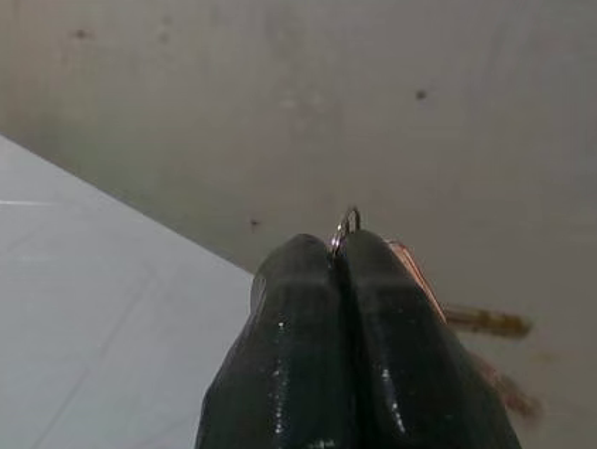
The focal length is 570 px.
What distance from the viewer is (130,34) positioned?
0.804 metres

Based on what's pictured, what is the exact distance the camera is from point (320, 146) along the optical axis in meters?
0.576

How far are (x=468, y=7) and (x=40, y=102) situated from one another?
811 millimetres

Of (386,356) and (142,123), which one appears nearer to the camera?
(386,356)

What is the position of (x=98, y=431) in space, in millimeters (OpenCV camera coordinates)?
(-81, 84, 230)

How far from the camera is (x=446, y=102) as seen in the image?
0.468 m

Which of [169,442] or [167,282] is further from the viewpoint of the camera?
[167,282]

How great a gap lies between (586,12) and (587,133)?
7.9cm

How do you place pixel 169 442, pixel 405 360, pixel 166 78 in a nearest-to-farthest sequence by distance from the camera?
pixel 405 360
pixel 169 442
pixel 166 78

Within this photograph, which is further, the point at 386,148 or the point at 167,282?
the point at 386,148

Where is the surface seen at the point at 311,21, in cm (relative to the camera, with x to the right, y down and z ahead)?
(1.2, -19.3, 55.3)

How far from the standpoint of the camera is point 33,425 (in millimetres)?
231

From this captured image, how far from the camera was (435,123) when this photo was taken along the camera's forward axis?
1.570ft

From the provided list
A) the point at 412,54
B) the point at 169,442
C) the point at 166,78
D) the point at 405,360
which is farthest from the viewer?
the point at 166,78

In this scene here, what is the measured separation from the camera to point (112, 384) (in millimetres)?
260

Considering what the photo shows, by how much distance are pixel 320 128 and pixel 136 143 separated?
37.6cm

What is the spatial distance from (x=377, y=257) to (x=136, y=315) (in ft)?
0.852

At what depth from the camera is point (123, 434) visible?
229 millimetres

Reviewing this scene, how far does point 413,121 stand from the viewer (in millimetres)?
493

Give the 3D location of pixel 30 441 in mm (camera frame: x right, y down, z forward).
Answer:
(-106, 85, 223)

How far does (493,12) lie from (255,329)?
1.383 feet

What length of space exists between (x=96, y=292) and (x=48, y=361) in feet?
0.249

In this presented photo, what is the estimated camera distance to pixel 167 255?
40.1 centimetres
